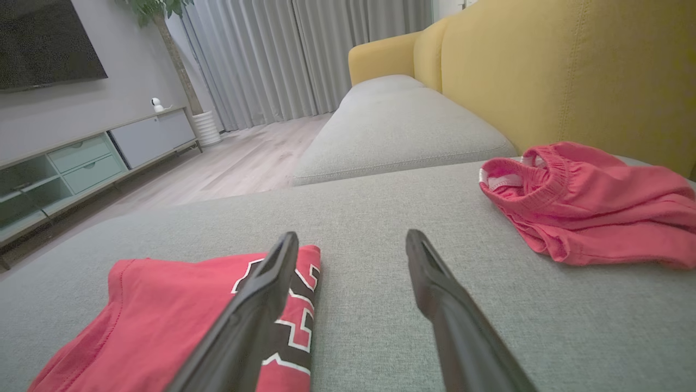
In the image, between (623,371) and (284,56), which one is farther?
(284,56)

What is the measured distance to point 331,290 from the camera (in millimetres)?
232

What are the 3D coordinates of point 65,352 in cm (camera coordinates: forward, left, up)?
(19.1, 21.6, -10.4)

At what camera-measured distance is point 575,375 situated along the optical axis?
5.87 inches

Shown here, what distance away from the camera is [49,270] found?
1.278 ft

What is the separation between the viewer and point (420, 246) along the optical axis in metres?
0.094

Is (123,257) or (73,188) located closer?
(123,257)

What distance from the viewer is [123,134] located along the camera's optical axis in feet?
6.722

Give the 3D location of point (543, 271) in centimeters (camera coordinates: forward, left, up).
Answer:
(21.0, -15.6, -4.3)

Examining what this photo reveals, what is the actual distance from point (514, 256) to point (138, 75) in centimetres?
346.7

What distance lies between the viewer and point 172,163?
282.0 centimetres

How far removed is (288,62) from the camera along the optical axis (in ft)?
11.394

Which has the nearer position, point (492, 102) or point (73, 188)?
point (492, 102)

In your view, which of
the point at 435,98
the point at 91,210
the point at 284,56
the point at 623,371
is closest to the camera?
the point at 623,371

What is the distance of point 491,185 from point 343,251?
188 millimetres

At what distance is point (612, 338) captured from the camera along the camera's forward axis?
0.159 m

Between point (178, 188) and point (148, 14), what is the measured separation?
2073 mm

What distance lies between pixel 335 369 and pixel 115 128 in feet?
8.670

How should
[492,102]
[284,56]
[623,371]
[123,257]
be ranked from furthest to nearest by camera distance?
1. [284,56]
2. [492,102]
3. [123,257]
4. [623,371]

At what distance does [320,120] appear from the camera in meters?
3.296

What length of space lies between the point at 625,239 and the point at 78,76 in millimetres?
3065

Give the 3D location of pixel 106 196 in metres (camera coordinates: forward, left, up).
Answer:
(2.169, 2.020, 0.175)

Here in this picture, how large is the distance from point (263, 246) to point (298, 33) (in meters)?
3.822
